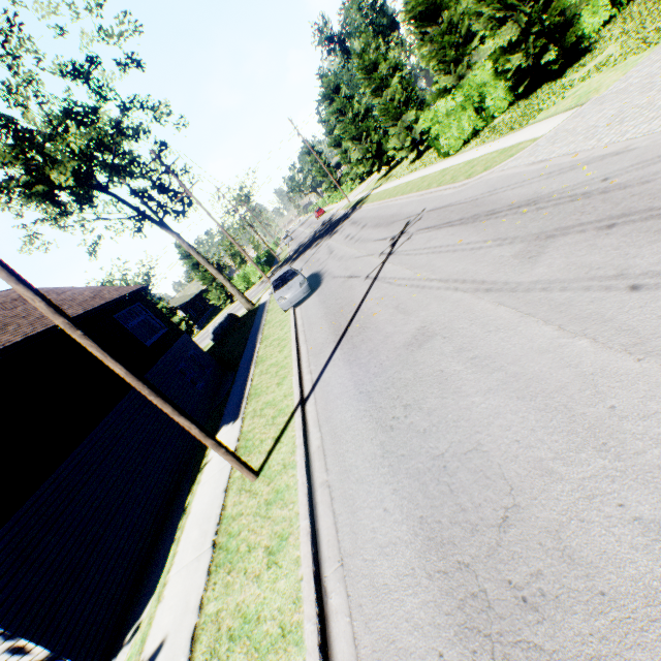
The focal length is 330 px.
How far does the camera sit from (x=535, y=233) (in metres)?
6.70

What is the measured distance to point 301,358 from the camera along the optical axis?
34.5ft

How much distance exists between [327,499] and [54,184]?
2640cm

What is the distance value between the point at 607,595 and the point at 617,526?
19.9 inches

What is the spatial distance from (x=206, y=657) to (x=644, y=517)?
5.03m

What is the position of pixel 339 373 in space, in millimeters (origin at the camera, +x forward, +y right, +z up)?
(7906, 210, -1025)

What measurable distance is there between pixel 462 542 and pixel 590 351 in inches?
103

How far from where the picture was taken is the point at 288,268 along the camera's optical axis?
58.7 feet

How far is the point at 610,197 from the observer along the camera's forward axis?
5.91 m

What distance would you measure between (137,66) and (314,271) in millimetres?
15655

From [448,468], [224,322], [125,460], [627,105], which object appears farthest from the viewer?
[224,322]

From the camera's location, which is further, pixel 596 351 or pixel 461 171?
pixel 461 171

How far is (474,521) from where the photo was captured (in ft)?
11.0

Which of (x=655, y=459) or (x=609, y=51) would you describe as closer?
(x=655, y=459)

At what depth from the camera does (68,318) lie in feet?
17.1

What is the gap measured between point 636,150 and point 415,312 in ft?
17.2

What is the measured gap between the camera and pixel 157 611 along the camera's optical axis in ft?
18.0

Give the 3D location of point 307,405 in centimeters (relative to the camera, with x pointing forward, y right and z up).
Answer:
(778, -55, -176)

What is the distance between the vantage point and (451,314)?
6.53 m

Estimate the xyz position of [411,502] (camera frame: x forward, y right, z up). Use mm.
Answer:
(3980, 976, -2071)

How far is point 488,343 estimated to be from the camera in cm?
519

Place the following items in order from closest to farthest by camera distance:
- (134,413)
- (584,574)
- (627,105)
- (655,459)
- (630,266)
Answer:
(584,574)
(655,459)
(630,266)
(627,105)
(134,413)

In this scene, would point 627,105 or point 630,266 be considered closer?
point 630,266
